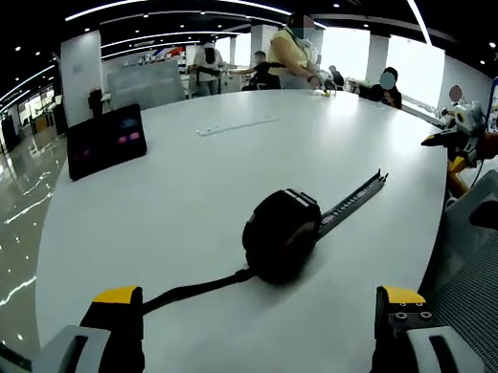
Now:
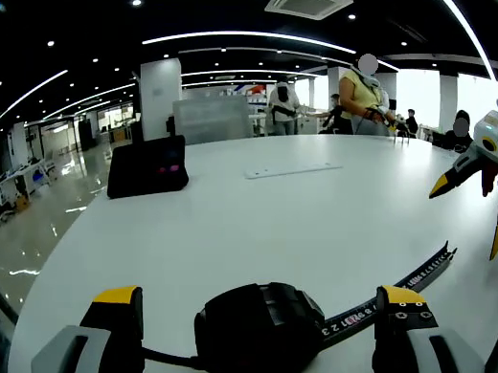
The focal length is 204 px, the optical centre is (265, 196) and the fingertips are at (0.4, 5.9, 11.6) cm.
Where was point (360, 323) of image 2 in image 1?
[333, 221]
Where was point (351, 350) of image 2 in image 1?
[335, 239]
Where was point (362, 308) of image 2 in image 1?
[331, 212]
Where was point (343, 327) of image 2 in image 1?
[323, 224]
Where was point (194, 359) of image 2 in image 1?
[239, 274]
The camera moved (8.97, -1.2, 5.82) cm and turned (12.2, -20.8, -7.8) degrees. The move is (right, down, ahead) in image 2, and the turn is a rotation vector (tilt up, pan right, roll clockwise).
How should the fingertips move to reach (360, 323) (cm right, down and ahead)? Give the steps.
Match in image 1: (333, 221)
Lens distortion: too large to triangulate
Depth ≈ 14.8 cm
Right of the camera ≈ 8.9 cm
Down from the camera ≈ 11.9 cm
From the fingertips = (right, down, depth) - fingertips = (8.9, 11.9, 14.8) - (0.4, 5.9, 11.6) = (8.5, 6.0, 3.2) cm
Between the fingers? no
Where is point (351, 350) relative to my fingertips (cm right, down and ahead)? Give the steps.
Match in image 1: (335, 239)
Lens distortion: too large to triangulate
Depth ≈ 13.1 cm
Right of the camera ≈ 7.7 cm
Down from the camera ≈ 13.8 cm
From the fingertips = (right, down, depth) - fingertips = (7.7, 13.8, 13.1) - (0.4, 5.9, 11.6) = (7.3, 7.9, 1.5) cm
Between the fingers? no
